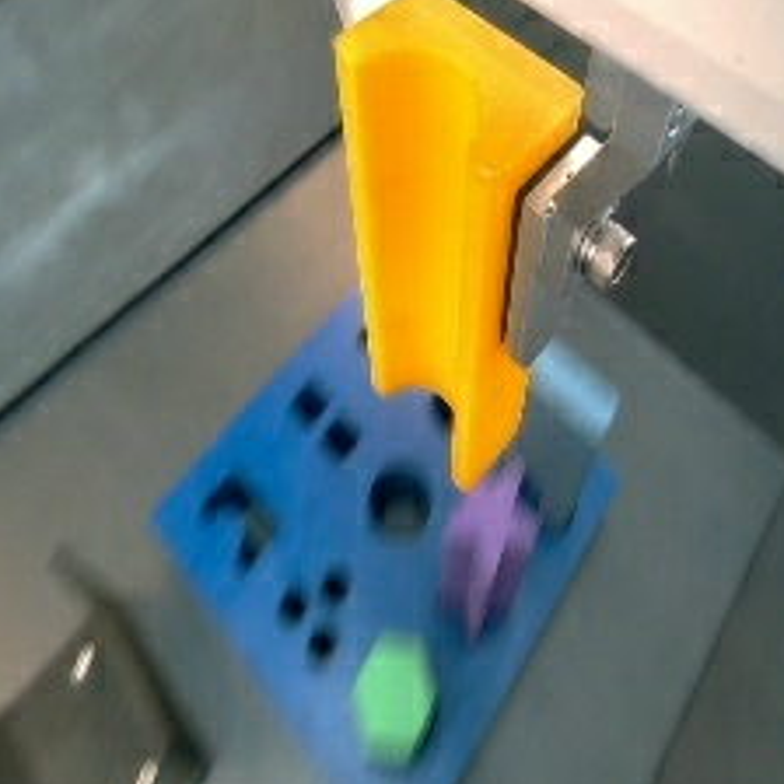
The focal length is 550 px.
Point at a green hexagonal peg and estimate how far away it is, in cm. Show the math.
Location: (397, 691)
Endpoints: (355, 700), (432, 700)
Size in pixels = 432 - 355 = 77 px
Real size ~ 3.8 cm
Depth = focal length * real size / size in pixels = 550 * 3.8 / 77 = 27.1 cm
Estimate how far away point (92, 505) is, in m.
0.417
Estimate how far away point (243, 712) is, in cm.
35.8
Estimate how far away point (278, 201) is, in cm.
55.4
